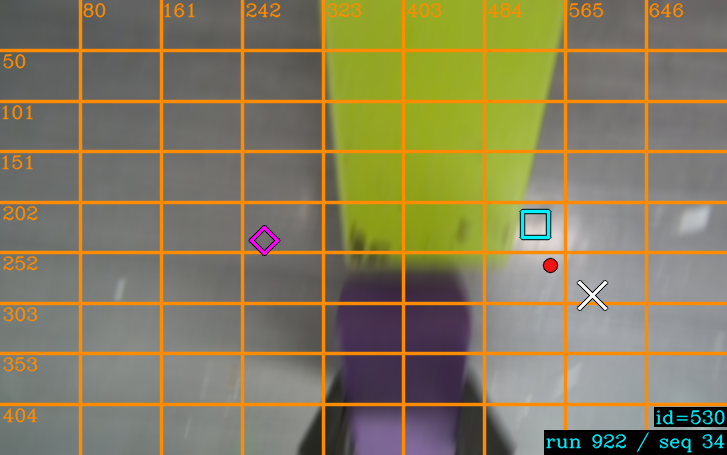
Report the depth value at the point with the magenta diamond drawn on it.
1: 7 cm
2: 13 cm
1
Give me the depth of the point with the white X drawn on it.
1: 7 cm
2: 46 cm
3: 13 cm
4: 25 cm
1
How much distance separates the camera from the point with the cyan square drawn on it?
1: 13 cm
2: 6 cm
2
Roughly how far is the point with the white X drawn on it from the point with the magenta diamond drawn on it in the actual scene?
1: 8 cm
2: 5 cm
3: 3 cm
1
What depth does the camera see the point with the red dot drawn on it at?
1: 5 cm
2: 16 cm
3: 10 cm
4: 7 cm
4
